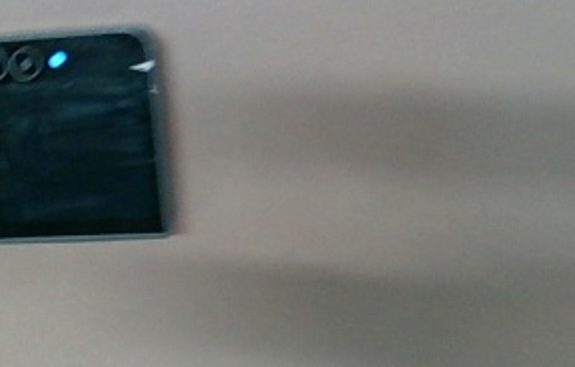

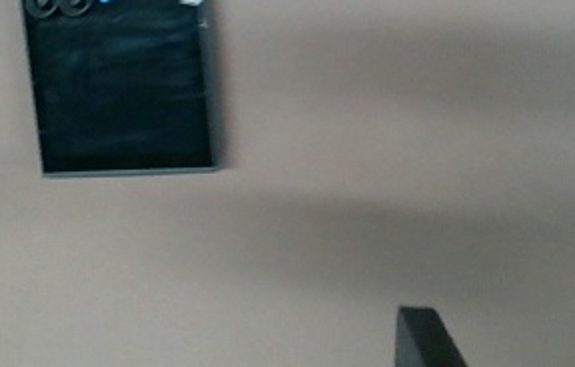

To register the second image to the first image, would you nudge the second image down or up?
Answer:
down
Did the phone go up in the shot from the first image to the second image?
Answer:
yes
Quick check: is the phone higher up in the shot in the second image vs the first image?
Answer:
yes
